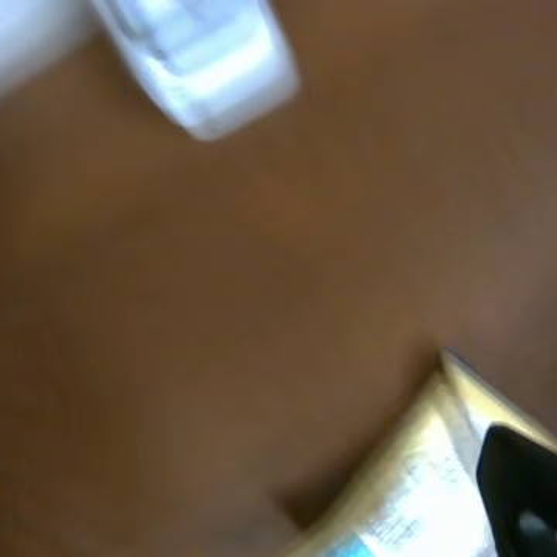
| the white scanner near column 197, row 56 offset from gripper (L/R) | Left 2.6 centimetres |
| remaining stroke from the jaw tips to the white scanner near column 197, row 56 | 28.5 centimetres |
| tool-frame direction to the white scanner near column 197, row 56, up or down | Up |
